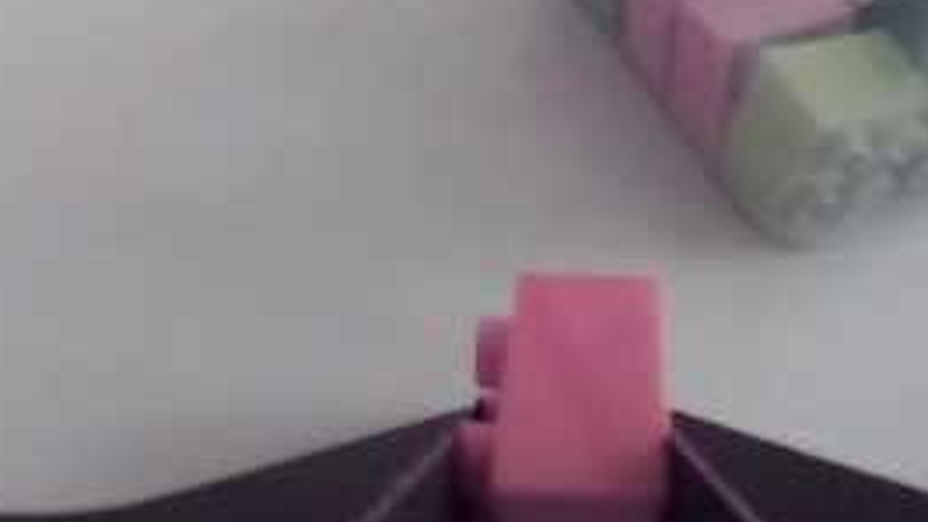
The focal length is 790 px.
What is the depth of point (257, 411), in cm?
12.4
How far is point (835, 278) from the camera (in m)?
0.151
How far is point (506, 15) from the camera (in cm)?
20.9
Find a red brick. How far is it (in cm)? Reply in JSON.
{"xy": [576, 422], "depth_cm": 9.0}
